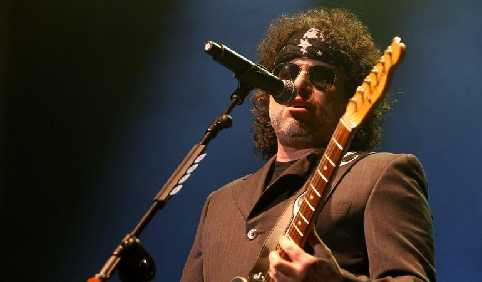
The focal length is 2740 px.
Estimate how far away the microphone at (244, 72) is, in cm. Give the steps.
Opposite edges: (204, 48), (295, 97)
True size across the line of sight ≈ 21.0 cm
Size in the image = √((295 - 204)² + (97 - 48)²) = 103 px
Distance from the camera = focal length · true size / size in the image = 2740 · 21.0 / 103 = 558.6 cm
